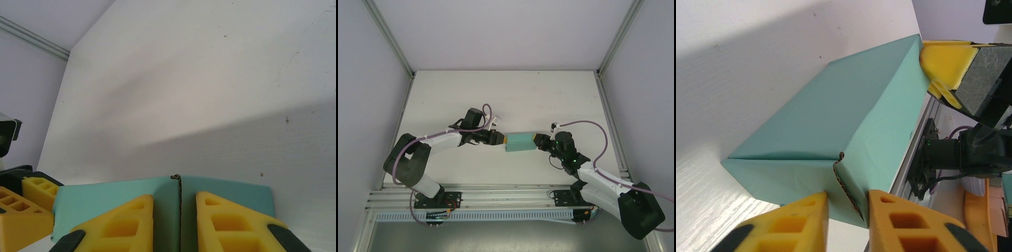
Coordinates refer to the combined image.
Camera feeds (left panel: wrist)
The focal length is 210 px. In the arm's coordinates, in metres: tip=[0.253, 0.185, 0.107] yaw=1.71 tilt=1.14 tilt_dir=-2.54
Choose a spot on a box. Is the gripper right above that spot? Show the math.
Box: pixel (84, 199)
Spot straight below the gripper: (171, 203)
Offset right in the picture ≈ -0.074 m
Offset up in the picture ≈ 0.008 m
Picture right, in the arm's axes = (cos(yaw), sin(yaw)) = (cos(1.71), sin(1.71)) = (-0.139, 0.990)
Picture up, in the arm's axes = (-sin(yaw), cos(yaw)) = (-0.990, -0.139)
Move = offset right * picture right + offset up * picture up = -0.074 * (-0.139, 0.990) + 0.008 * (-0.990, -0.139) = (0.002, -0.074) m
Target = tip + move = (0.253, 0.185) + (0.002, -0.074) = (0.255, 0.111) m
Distance to move = sqrt(0.002^2 + (-0.074)^2) = 0.074 m
Lined up (within 0.02 m)? 0.074 >= 0.02, so no
